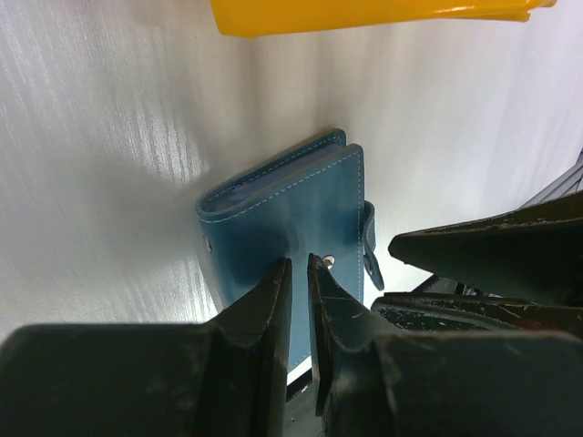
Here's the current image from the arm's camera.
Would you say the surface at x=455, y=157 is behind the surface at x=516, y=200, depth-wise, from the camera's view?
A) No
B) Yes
A
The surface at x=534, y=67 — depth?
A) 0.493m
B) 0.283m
B
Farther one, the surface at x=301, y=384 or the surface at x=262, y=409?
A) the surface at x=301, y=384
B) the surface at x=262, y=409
A
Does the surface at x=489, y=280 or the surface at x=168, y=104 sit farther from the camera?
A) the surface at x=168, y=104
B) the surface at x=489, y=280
B
